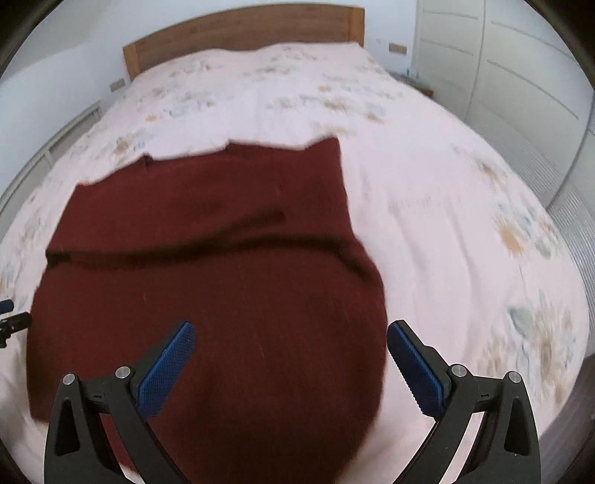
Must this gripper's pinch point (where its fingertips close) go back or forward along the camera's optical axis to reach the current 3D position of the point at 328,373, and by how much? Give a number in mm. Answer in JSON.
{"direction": "forward", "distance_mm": 21}

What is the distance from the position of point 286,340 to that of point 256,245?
9.7cm

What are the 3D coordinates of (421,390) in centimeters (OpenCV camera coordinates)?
(5.0, 5.3, 6.8)

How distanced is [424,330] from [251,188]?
0.798 ft

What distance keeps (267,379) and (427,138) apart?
493 mm

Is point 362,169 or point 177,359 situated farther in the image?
point 362,169

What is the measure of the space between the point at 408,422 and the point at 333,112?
0.535 m

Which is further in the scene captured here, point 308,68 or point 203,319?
point 308,68

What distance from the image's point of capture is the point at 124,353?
159mm

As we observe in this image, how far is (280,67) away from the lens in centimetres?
80.7

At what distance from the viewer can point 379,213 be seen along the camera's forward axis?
0.252 meters

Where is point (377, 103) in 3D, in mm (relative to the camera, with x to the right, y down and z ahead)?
(227, -403, 489)

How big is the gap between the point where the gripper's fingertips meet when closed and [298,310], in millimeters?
54

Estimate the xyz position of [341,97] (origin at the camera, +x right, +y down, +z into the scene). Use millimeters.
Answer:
(132, -427, 511)

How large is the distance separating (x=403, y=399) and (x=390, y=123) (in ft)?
1.602

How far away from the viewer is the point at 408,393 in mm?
144

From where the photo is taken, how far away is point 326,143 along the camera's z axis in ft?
0.917

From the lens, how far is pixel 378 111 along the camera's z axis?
0.445 meters

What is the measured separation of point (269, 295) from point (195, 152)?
30.8 centimetres

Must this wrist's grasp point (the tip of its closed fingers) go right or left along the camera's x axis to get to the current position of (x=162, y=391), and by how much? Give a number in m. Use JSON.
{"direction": "left", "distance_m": 0.052}

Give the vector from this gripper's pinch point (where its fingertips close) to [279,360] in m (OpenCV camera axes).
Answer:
(-0.011, 0.044, 0.030)

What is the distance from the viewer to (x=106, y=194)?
29.6 centimetres

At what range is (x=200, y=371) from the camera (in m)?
0.155

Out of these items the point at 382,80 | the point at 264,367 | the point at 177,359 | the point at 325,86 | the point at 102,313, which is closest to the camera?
the point at 177,359

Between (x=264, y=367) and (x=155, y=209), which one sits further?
(x=155, y=209)

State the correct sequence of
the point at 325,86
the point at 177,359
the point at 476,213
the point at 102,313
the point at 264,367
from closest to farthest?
the point at 177,359
the point at 264,367
the point at 102,313
the point at 476,213
the point at 325,86

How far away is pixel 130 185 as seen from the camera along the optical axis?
0.987 ft
